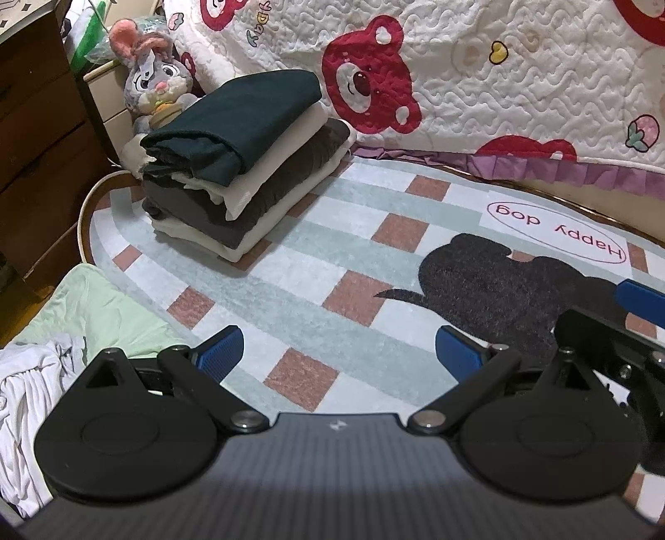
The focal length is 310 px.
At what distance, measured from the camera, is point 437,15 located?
36.8 centimetres

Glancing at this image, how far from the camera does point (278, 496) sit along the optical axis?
3.7cm

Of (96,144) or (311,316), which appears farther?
(96,144)

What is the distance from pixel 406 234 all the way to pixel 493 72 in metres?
0.31

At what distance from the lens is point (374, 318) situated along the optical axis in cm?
35.5

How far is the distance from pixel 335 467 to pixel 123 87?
3.315 feet

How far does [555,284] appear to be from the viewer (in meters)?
0.34

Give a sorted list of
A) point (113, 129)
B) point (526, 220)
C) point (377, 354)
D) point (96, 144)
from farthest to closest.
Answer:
point (113, 129) → point (96, 144) → point (526, 220) → point (377, 354)

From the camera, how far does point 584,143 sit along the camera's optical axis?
358mm

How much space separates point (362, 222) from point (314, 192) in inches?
4.94

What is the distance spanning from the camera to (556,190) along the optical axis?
0.45 meters

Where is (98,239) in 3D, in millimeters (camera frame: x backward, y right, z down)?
(-519, -501, -40)

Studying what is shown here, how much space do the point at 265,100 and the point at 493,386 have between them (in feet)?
1.46

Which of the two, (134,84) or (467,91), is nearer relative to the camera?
(467,91)

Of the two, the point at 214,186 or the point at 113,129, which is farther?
the point at 113,129

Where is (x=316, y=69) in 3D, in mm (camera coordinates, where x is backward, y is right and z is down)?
(-571, -38, -398)

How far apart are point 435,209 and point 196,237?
15.07 inches

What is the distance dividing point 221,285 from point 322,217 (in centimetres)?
19.2

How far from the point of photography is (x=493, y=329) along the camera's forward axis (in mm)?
315

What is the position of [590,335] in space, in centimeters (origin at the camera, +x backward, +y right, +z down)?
(-7.8, 8.9, 2.7)

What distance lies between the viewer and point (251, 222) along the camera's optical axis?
412mm

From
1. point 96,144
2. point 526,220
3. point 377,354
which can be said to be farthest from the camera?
point 96,144

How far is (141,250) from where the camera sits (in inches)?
20.28
